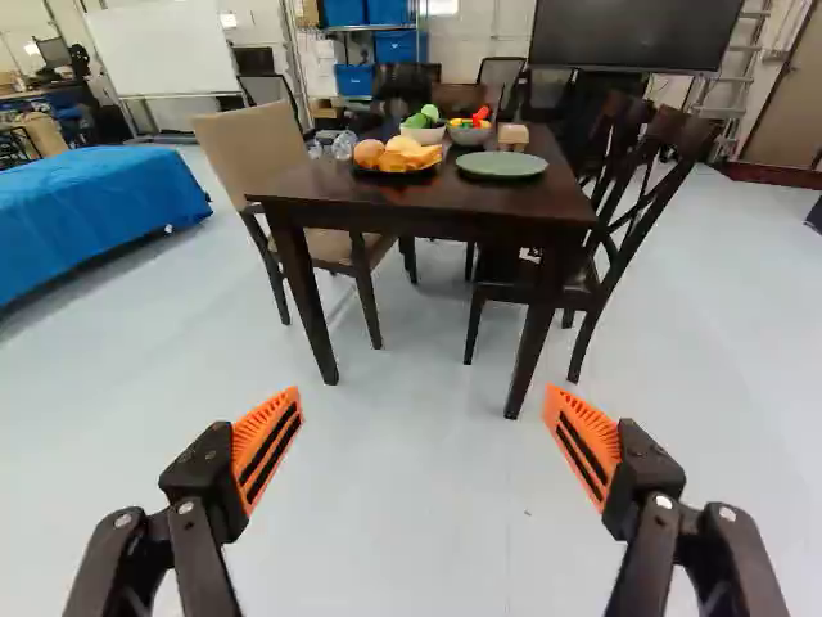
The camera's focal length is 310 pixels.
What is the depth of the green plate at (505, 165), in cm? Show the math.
Real span ≈ 25.0 cm
Edges: (457, 165), (547, 165)
Span in pixels = 547 − 457 = 90 px
Depth = focal length × real span / span in pixels = 310 × 25.0 / 90 = 86.1 cm
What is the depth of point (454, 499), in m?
0.847
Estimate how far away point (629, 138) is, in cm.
104.6
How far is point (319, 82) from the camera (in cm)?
344.1
